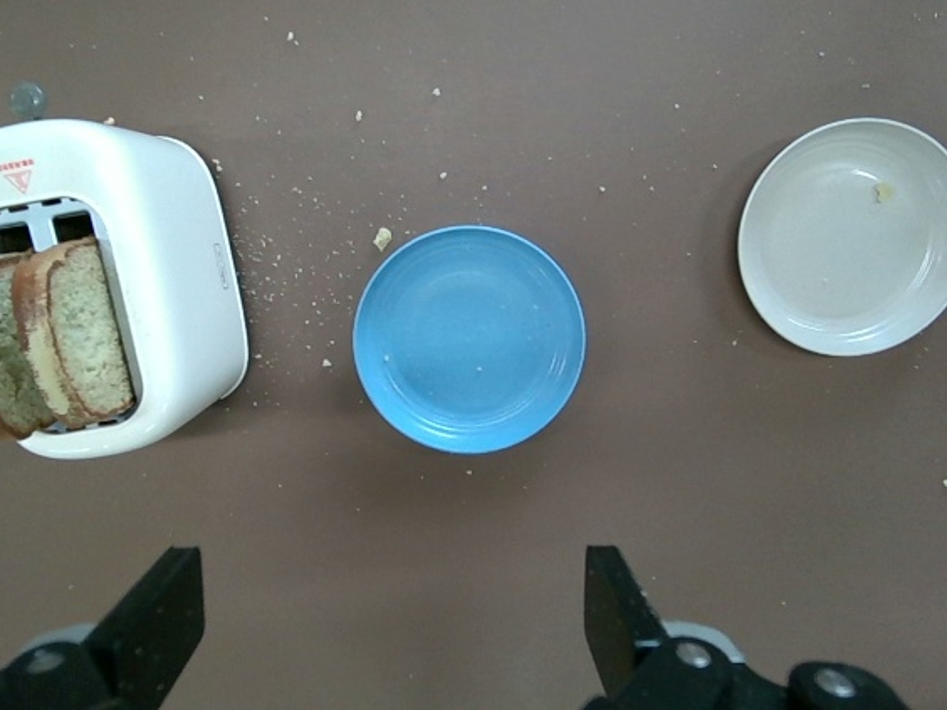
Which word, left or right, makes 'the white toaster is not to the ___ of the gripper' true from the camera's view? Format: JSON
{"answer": "right"}
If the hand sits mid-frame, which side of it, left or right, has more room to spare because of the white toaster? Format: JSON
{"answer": "right"}
